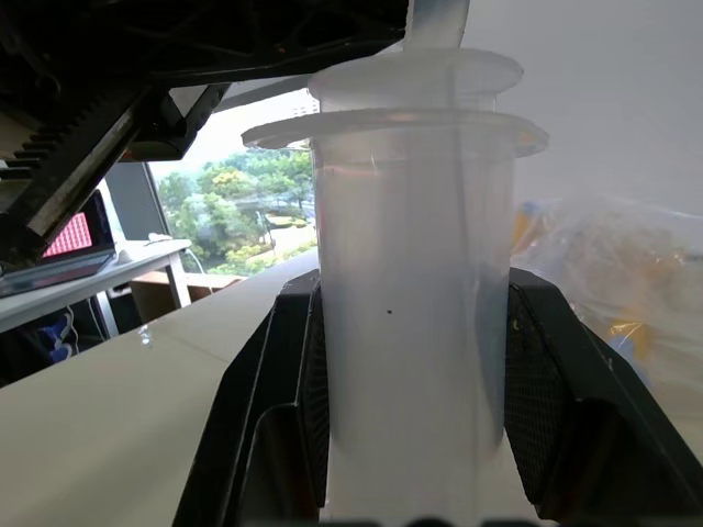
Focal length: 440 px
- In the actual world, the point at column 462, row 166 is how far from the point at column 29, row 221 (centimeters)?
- roughly 7.8cm
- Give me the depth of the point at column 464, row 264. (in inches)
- The depth is 2.9in.
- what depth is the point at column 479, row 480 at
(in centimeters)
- The camera is 7.8cm from the point at column 479, row 480.
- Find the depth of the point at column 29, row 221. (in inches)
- I'd estimate 3.1in.
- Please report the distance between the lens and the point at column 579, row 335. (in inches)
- It's 2.6in away.
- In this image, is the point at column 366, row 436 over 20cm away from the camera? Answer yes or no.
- No
